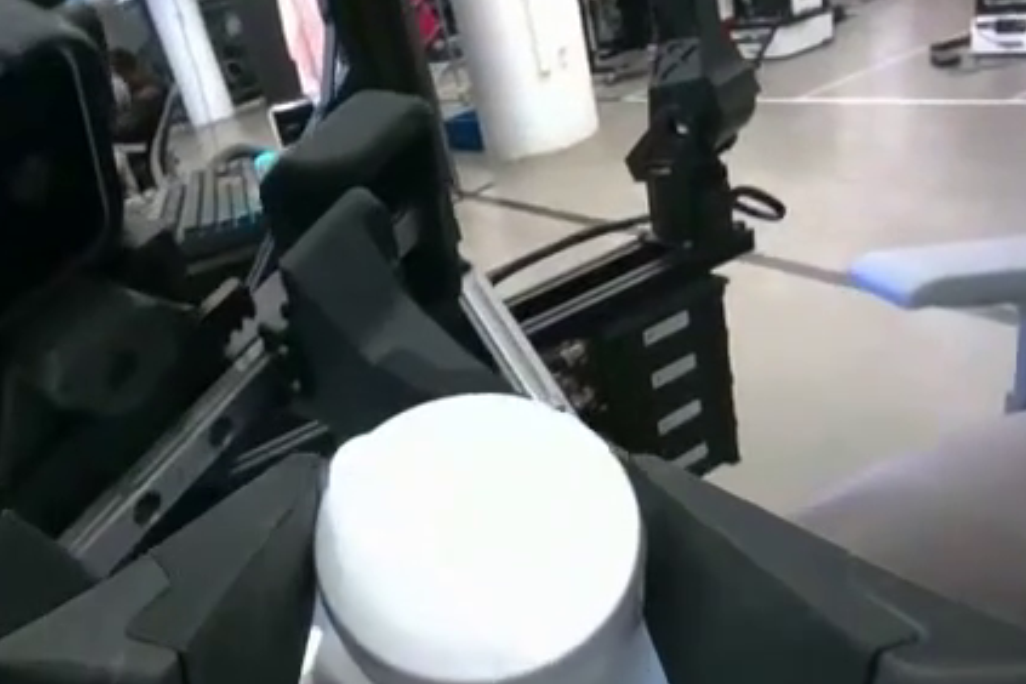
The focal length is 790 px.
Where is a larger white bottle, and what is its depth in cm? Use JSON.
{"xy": [483, 658], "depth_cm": 8.5}
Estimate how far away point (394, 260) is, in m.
0.167
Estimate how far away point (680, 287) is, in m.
0.632
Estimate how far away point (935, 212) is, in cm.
250.1
